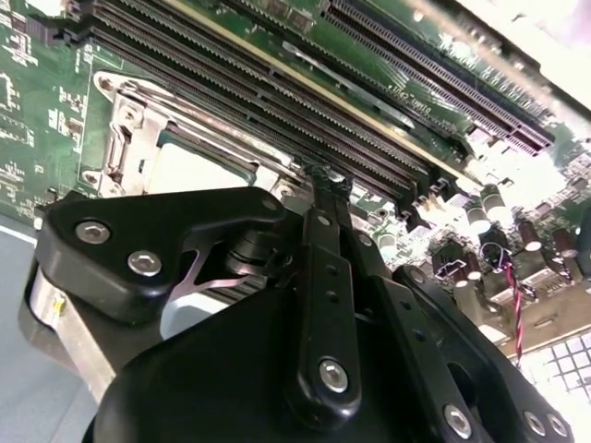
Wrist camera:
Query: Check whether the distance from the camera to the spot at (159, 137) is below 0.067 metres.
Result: No
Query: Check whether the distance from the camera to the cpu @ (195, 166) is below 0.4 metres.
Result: Yes
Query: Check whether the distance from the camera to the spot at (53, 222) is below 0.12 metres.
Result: Yes
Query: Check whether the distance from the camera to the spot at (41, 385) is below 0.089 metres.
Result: No
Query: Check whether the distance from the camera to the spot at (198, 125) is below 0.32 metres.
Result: Yes
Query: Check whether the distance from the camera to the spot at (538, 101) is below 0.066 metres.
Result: No
